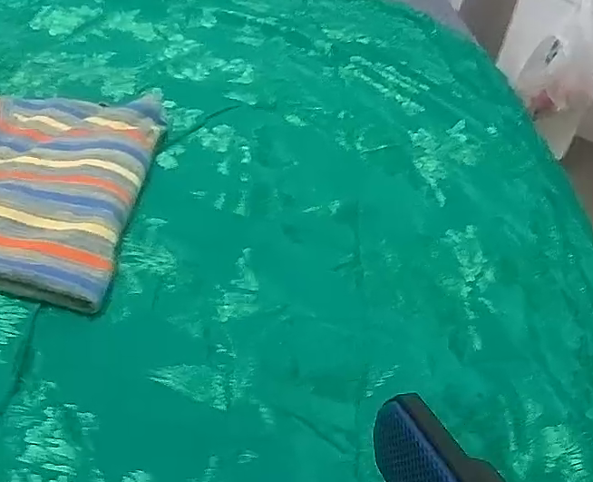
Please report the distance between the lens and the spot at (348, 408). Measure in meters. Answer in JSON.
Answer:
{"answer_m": 0.364}
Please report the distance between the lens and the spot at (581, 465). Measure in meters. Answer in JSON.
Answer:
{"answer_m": 0.374}
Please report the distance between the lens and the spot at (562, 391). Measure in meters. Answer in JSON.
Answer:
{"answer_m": 0.427}
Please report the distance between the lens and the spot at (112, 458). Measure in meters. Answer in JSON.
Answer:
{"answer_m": 0.292}
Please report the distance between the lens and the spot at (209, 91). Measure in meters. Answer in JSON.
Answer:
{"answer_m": 0.622}
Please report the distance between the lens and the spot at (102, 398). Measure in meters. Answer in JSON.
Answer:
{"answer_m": 0.318}
